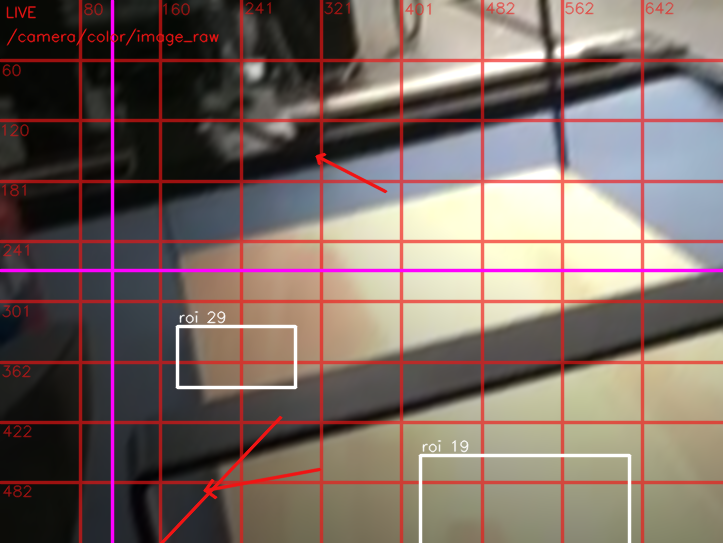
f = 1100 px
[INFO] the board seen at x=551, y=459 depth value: 30.5 centimeters.
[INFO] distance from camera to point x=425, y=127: 80.4 centimeters.
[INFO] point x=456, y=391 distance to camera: 11.2 centimeters.
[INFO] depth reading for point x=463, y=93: 84.8 centimeters.
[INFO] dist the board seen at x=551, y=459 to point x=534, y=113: 53.5 centimeters.
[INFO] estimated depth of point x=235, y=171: 76.8 centimeters.
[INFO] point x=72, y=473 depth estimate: 10.0 centimeters.
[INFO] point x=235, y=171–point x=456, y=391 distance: 66.9 centimeters.
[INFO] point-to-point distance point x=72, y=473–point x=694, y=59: 78.9 centimeters.
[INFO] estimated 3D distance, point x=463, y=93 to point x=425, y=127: 6.4 centimeters.
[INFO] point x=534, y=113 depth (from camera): 80.6 centimeters.
